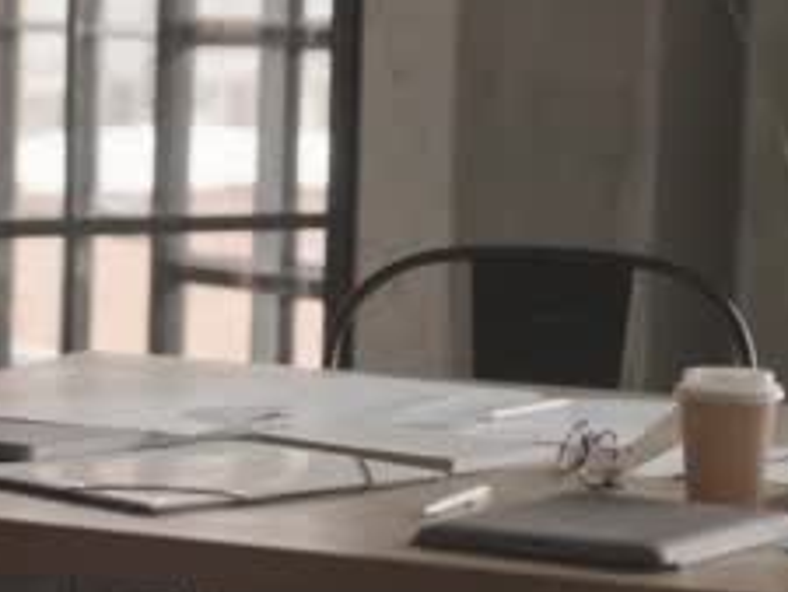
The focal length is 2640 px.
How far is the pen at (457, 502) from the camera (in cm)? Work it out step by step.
Opposite edges: (421, 513), (493, 490)
Actual span across the view ~ 5.6 cm
Apparent span = sqrt((493 - 421)**2 + (513 - 490)**2) = 76 px
Depth = focal length * actual span / apparent span = 2640 * 5.6 / 76 = 194.5 cm
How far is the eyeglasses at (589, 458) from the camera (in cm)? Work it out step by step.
Opposite edges: (564, 436), (624, 475)
Actual span across the view ~ 5.8 cm
Apparent span = sqrt((624 - 564)**2 + (475 - 436)**2) = 72 px
Depth = focal length * actual span / apparent span = 2640 * 5.8 / 72 = 212.7 cm
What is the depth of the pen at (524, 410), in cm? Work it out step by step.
Opposite edges: (487, 417), (572, 401)
Actual span across the view ~ 8.0 cm
Apparent span = sqrt((572 - 487)**2 + (417 - 401)**2) = 86 px
Depth = focal length * actual span / apparent span = 2640 * 8.0 / 86 = 245.6 cm
